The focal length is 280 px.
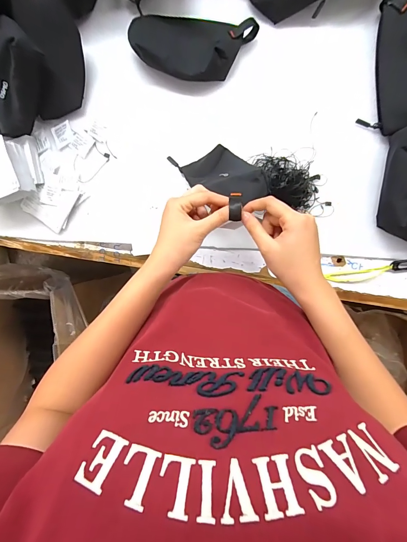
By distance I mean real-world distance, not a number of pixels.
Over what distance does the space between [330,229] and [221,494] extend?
454 mm

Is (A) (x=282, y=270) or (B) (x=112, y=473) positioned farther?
(A) (x=282, y=270)

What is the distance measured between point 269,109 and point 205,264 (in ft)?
0.990

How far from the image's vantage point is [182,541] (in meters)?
0.138

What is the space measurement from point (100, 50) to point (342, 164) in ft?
1.579

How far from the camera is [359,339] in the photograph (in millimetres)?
324

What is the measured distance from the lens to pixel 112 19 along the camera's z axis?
1.694 feet

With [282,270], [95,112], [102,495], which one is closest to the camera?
[102,495]

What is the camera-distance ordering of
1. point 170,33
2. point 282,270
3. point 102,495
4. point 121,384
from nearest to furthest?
point 102,495
point 121,384
point 282,270
point 170,33

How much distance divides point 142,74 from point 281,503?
0.622 m

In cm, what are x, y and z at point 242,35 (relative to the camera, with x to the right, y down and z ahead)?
(6.8, -40.7, 48.2)

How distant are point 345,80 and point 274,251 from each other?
1.275ft

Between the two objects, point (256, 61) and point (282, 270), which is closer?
point (282, 270)

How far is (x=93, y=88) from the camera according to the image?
0.522m

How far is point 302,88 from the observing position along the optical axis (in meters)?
0.494

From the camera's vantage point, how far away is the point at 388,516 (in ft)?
0.487

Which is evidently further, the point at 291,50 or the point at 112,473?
the point at 291,50

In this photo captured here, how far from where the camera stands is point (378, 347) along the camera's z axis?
1039 millimetres

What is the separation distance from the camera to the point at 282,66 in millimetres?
496

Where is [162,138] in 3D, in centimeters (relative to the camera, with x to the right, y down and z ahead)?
(-7.6, -24.5, 51.5)

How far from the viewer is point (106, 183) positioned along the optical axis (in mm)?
537

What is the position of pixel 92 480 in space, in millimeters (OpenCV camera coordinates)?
(-61, 114, 151)

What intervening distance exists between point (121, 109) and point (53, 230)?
263mm
